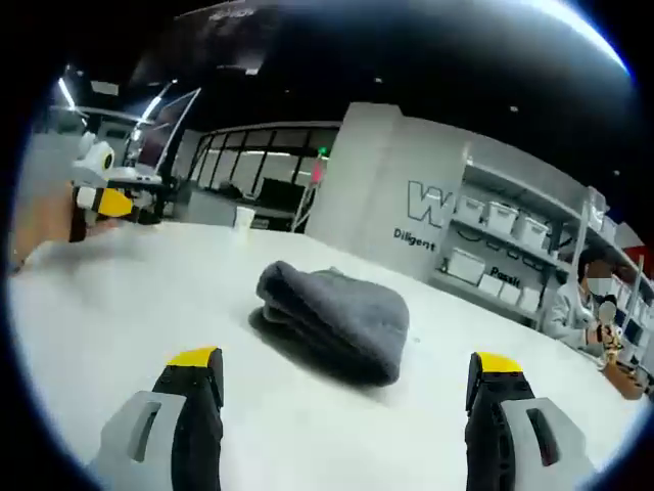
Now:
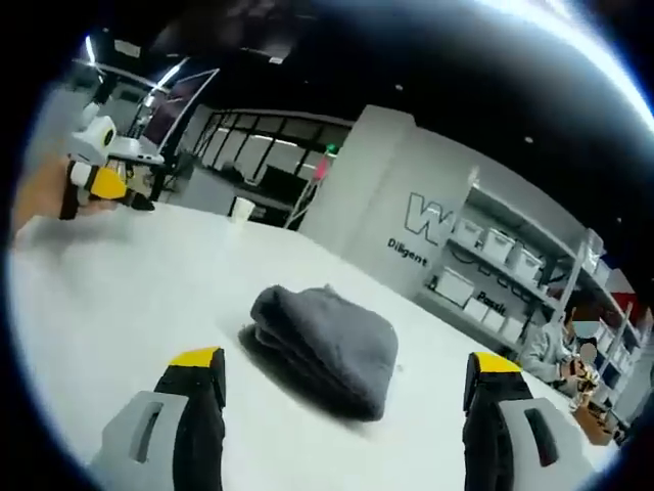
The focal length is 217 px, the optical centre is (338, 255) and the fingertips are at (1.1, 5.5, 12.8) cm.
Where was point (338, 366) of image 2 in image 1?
[345, 328]
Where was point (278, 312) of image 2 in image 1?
[282, 286]
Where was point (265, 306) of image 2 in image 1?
[269, 281]
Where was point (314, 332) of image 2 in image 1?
[318, 300]
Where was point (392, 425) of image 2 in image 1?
[409, 389]
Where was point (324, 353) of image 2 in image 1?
[329, 317]
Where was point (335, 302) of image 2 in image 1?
[341, 279]
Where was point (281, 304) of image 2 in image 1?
[285, 278]
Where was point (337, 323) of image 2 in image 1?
[344, 295]
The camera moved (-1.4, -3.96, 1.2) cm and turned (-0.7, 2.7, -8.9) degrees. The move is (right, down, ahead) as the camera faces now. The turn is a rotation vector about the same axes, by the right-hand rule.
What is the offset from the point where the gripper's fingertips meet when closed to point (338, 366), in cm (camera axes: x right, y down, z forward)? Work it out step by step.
Match in image 1: (345, 328)
Lens distortion: too large to triangulate
Depth ≈ 18.4 cm
Right of the camera ≈ 0.0 cm
Down from the camera ≈ 10.4 cm
Offset = (right, down, depth) − fingertips = (0.0, 10.4, 18.4) − (1.1, 5.5, 12.8) = (-1.1, 4.9, 5.6) cm
Between the fingers? no
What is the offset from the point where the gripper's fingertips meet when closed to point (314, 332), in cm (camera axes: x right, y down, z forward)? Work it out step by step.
Match in image 1: (318, 300)
Lens distortion: too large to triangulate
Depth ≈ 19.8 cm
Right of the camera ≈ -2.3 cm
Down from the camera ≈ 7.4 cm
Offset = (right, down, depth) − fingertips = (-2.3, 7.4, 19.8) − (1.1, 5.5, 12.8) = (-3.4, 1.9, 7.0) cm
Between the fingers? no
